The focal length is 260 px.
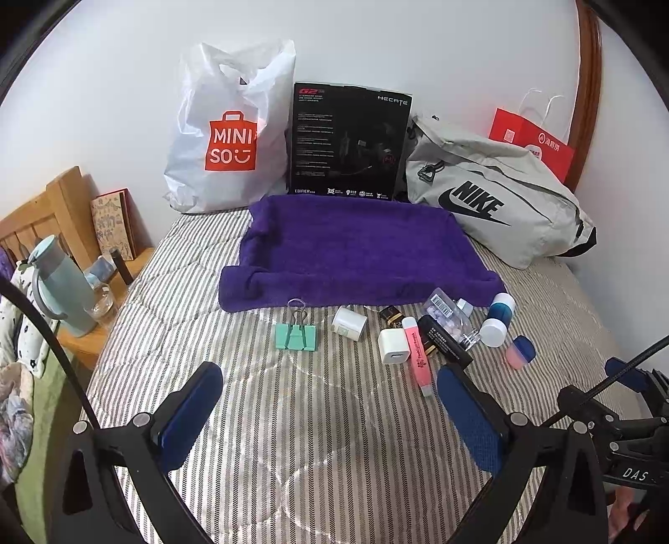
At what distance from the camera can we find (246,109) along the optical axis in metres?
0.312

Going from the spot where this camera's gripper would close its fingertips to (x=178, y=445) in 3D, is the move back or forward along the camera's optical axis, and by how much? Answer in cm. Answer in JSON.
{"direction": "back", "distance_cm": 6.9}

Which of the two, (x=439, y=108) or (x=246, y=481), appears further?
(x=439, y=108)

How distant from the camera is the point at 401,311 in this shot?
0.990 ft

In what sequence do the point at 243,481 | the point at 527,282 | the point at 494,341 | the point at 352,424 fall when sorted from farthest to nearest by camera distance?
the point at 527,282 → the point at 494,341 → the point at 352,424 → the point at 243,481

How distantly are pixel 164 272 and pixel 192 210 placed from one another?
15.6cm

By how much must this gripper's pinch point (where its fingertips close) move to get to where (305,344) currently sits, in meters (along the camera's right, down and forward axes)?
(-0.026, 0.020, 0.124)

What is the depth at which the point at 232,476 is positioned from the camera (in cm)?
16.2

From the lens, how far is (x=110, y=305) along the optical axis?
1.302 feet

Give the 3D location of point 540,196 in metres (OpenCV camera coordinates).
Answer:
(0.363, -0.163, 0.312)

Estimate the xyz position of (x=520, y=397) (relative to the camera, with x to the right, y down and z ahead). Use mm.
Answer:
(219, 124, 218)

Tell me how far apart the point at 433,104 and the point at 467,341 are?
19.14 inches

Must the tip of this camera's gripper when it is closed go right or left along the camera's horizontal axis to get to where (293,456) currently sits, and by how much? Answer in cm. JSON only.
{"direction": "left", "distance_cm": 3.1}

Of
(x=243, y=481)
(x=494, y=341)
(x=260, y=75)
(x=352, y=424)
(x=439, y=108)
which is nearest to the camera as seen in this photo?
(x=243, y=481)

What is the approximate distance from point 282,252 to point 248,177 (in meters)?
0.155

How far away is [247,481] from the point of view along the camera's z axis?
161mm

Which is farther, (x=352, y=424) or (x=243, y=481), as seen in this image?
(x=352, y=424)

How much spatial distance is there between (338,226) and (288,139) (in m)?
0.193

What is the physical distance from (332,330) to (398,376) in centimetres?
8.6

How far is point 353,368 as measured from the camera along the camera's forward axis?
24.7cm

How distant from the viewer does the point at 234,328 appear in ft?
0.880

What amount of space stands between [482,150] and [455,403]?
47.0 cm

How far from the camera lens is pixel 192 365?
232 millimetres

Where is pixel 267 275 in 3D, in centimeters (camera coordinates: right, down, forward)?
(-6.9, -1.7, 27.7)

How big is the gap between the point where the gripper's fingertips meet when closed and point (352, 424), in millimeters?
115

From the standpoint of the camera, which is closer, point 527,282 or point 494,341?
point 494,341

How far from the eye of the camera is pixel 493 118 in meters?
0.411
